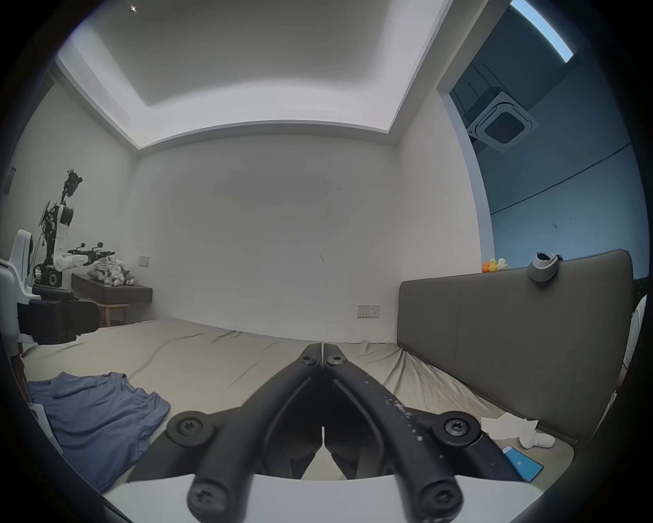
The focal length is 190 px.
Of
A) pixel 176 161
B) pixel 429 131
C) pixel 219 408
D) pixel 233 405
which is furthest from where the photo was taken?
pixel 176 161

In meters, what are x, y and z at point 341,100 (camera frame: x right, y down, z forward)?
(0.132, -1.463, 1.348)

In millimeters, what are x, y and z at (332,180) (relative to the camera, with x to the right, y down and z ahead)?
(52, -708, 1574)

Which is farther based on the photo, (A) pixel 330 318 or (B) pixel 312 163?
(B) pixel 312 163

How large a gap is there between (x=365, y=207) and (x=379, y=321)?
0.938m

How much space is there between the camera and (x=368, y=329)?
1442mm

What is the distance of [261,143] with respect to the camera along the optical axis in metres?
1.581

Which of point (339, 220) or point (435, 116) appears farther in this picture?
point (339, 220)

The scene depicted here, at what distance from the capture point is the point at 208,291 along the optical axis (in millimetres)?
1394

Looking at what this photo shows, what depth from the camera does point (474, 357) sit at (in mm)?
563

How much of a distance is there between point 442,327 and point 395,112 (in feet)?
5.928

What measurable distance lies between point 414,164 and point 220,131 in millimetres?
1867

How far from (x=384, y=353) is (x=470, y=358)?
2.078ft

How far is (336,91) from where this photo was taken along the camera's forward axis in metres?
1.278

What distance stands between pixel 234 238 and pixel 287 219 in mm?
461

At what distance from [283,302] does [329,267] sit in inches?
17.54

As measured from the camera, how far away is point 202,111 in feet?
4.341

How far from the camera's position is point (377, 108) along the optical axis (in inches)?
53.92

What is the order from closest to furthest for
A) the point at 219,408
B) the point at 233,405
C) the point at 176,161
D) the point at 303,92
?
the point at 219,408
the point at 233,405
the point at 303,92
the point at 176,161

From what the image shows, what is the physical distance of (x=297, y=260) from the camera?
4.832 feet

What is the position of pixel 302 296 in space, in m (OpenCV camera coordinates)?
(-0.181, 0.259, 1.443)

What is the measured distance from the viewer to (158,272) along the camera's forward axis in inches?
54.08

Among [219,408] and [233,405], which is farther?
[233,405]
